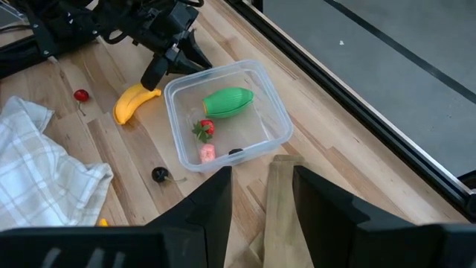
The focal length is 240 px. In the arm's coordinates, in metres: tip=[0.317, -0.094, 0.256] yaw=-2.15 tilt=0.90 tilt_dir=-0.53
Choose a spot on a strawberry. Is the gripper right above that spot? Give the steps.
Strawberry: at (204, 128)
Going straight down, the gripper lands at: (262, 244)
Offset right in the picture ≈ -0.088 m
Offset up in the picture ≈ 0.169 m
Picture right, in the arm's axes = (cos(yaw), sin(yaw)) = (cos(-2.15), sin(-2.15)) = (-0.547, -0.837)
Picture up, in the arm's axes = (-sin(yaw), cos(yaw)) = (0.837, -0.547)
Move = offset right · picture right + offset up · picture up = -0.088 · (-0.547, -0.837) + 0.169 · (0.837, -0.547) = (0.190, -0.019) m
Goal = tip + move = (0.317, -0.094) + (0.190, -0.019) = (0.507, -0.113) m
Length of the move = √(0.190² + (-0.019)²) = 0.191 m
Lined up (within 0.02 m)? 0.191 ≥ 0.02, so no
